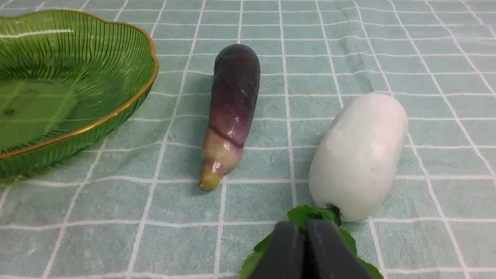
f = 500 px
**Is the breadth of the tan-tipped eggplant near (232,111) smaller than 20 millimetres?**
No

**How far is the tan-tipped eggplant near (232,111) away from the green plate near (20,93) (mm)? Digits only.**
209

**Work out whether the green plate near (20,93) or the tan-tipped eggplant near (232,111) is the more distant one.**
green plate

